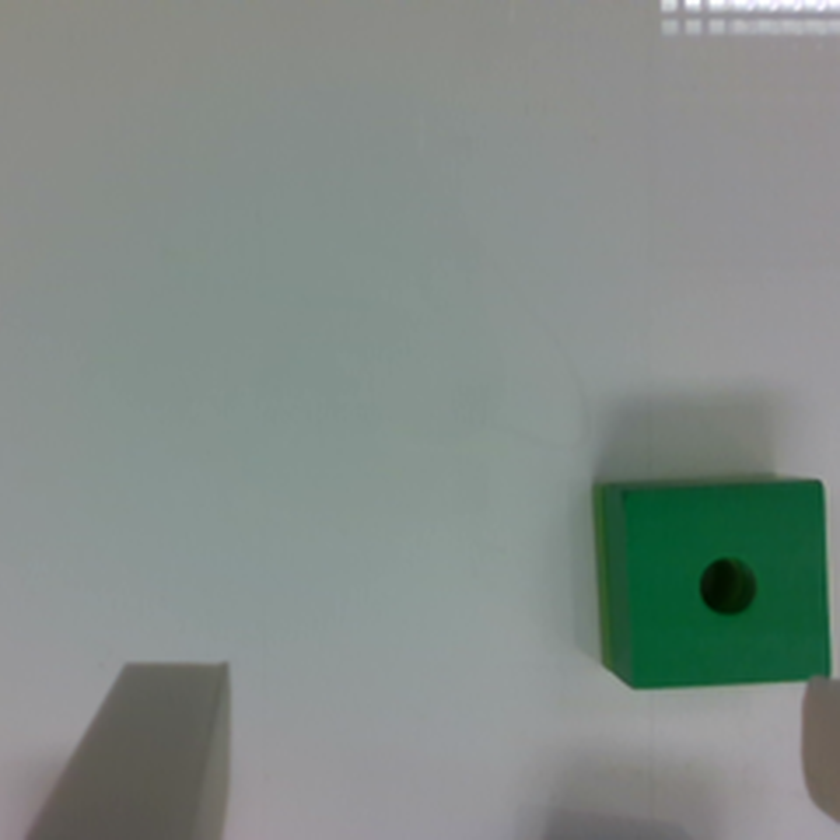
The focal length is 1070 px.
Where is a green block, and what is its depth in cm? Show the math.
Location: (712, 568)
Endpoints: (709, 484), (716, 683)
Size in pixels = √((716 − 709)² + (683 − 484)²) = 199 px
True size ≈ 5.8 cm
Depth = focal length × true size ÷ size in pixels = 1070 × 5.8 ÷ 199 = 31.2 cm
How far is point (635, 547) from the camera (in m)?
0.318
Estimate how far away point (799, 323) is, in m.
0.346
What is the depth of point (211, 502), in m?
0.346
